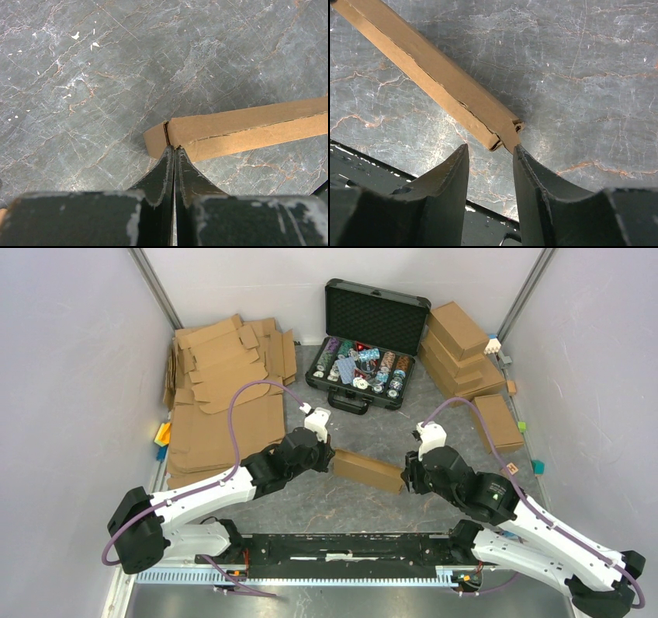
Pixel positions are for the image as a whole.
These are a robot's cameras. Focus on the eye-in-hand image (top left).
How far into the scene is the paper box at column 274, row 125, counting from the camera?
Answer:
Its depth is about 6.2 inches.
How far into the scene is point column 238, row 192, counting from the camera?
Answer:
Its depth is about 11.6 inches.
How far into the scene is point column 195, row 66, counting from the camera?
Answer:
Its depth is about 12.0 inches.
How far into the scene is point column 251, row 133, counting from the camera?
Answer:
Its depth is about 6.1 inches.
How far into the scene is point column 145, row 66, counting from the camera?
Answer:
Its depth is about 11.5 inches.
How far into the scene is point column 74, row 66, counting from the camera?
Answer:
Its depth is about 10.9 inches.
